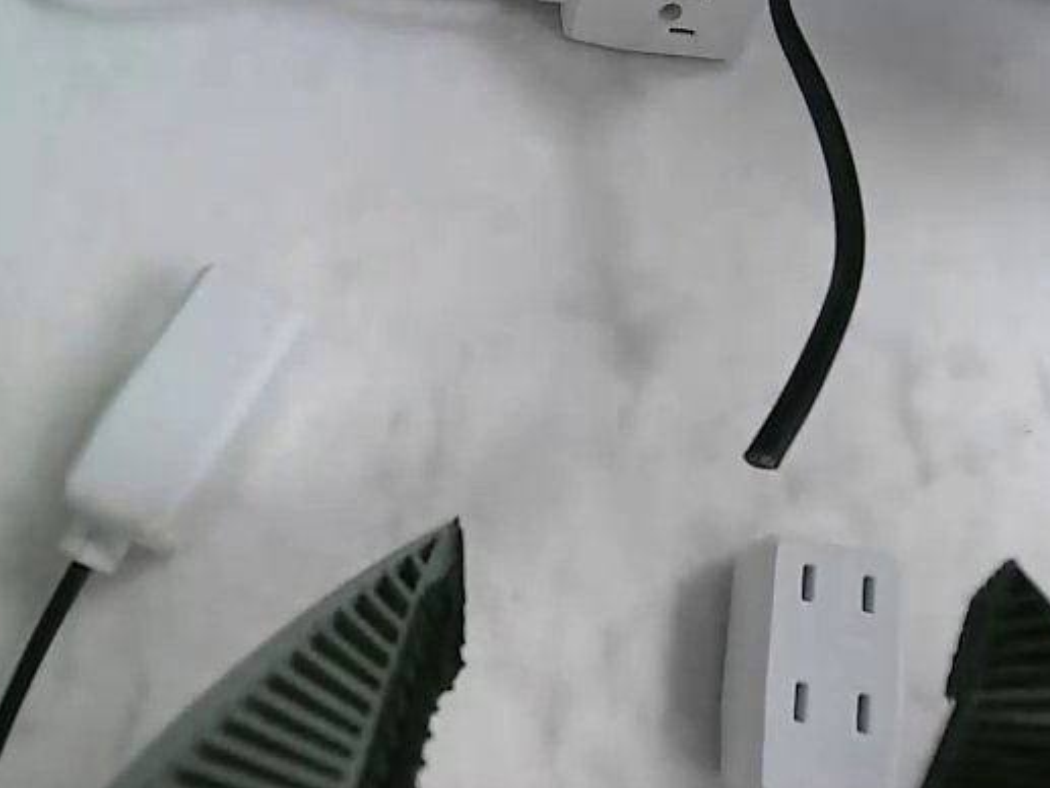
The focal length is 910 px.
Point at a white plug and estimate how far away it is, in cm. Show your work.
Location: (811, 673)
Edge pixels: (722, 704), (898, 704)
Apparent size = 898 − 722 = 176 px
Physical size ≈ 3.2 cm
Distance from the camera = focal length × physical size / apparent size = 910 × 3.2 / 176 = 16.5 cm
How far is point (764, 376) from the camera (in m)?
0.211
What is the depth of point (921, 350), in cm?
22.0
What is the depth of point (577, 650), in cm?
18.2
